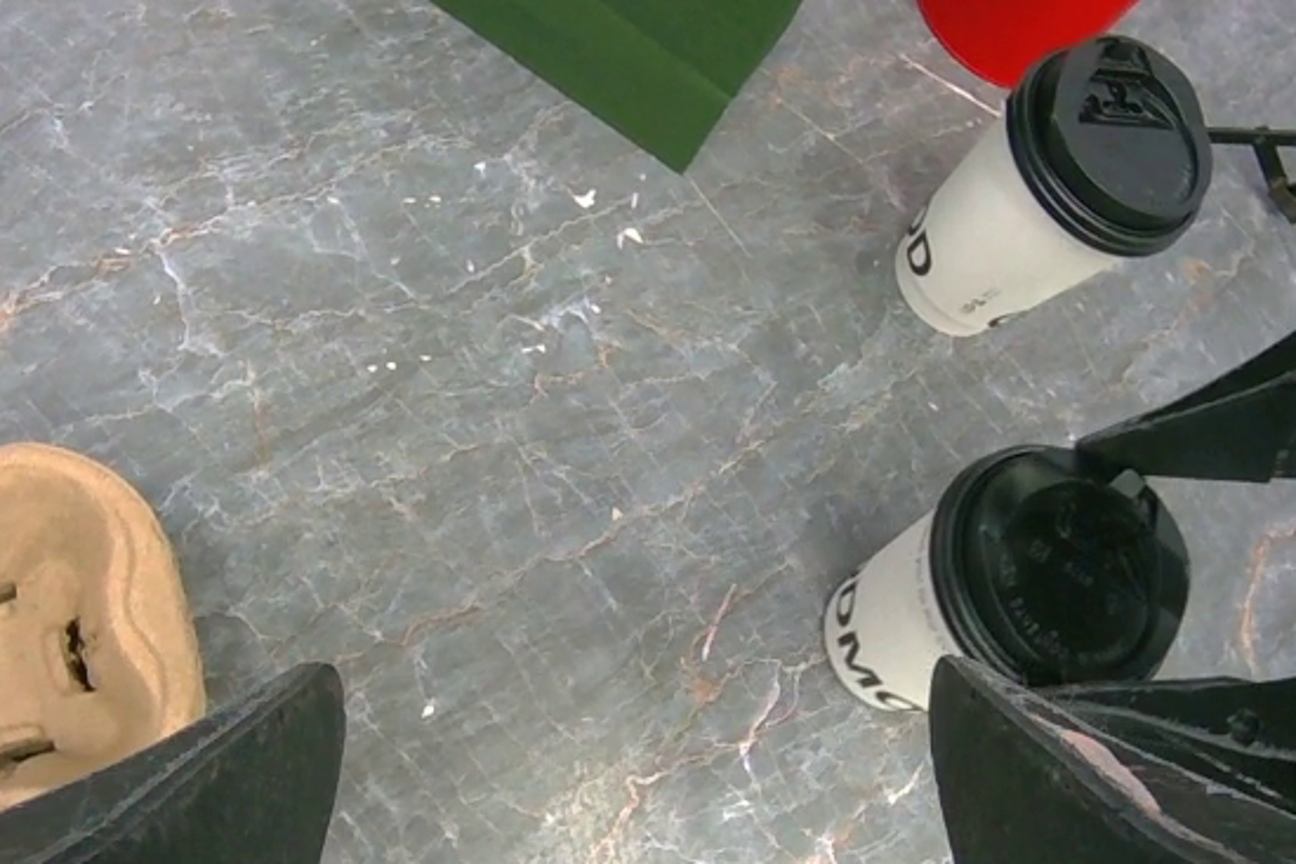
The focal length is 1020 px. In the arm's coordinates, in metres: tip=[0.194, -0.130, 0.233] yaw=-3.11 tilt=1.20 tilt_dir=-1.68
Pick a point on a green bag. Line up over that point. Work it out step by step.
Green bag: pixel (653, 55)
Where the gripper would land: (429, 791)
Gap right in the picture ≈ 0.067 m
Gap up in the picture ≈ 0.287 m
Picture right, in the arm's axes = (cos(yaw), sin(yaw)) = (cos(-3.11), sin(-3.11)) = (-1.000, -0.032)
Picture up, in the arm's axes = (-sin(yaw), cos(yaw)) = (0.032, -1.000)
Move = gap right × picture right + gap up × picture up = 0.067 × (-1.000, -0.032) + 0.287 × (0.032, -1.000) = (-0.058, -0.289) m
Goal = tip + move = (0.194, -0.130) + (-0.058, -0.289) = (0.136, -0.419) m
Length of the move = √((-0.058)² + (-0.289)²) = 0.295 m
Already lined up (within 0.02 m)? 0.295 ≥ 0.02, so no
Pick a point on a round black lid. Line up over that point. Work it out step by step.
Round black lid: pixel (1111, 144)
Where the gripper would land: (429, 791)
Gap right in the picture ≈ 0.228 m
Gap up in the picture ≈ 0.234 m
Picture right, in the arm's axes = (cos(yaw), sin(yaw)) = (cos(-3.11), sin(-3.11)) = (-1.000, -0.032)
Picture up, in the arm's axes = (-sin(yaw), cos(yaw)) = (0.032, -1.000)
Move = gap right × picture right + gap up × picture up = 0.228 × (-1.000, -0.032) + 0.234 × (0.032, -1.000) = (-0.221, -0.241) m
Goal = tip + move = (0.194, -0.130) + (-0.221, -0.241) = (-0.027, -0.371) m
Length of the move = √((-0.221)² + (-0.241)²) = 0.327 m
Already lined up (within 0.02 m)? 0.327 ≥ 0.02, so no
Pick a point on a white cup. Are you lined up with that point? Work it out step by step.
White cup: pixel (1068, 196)
Where the gripper would land: (429, 791)
Gap right in the picture ≈ 0.212 m
Gap up in the picture ≈ 0.213 m
Picture right, in the arm's axes = (cos(yaw), sin(yaw)) = (cos(-3.11), sin(-3.11)) = (-1.000, -0.032)
Picture up, in the arm's axes = (-sin(yaw), cos(yaw)) = (0.032, -1.000)
Move = gap right × picture right + gap up × picture up = 0.212 × (-1.000, -0.032) + 0.213 × (0.032, -1.000) = (-0.205, -0.220) m
Goal = tip + move = (0.194, -0.130) + (-0.205, -0.220) = (-0.011, -0.350) m
Length of the move = √((-0.205)² + (-0.220)²) = 0.301 m
Lined up (within 0.02 m)? 0.301 ≥ 0.02, so no
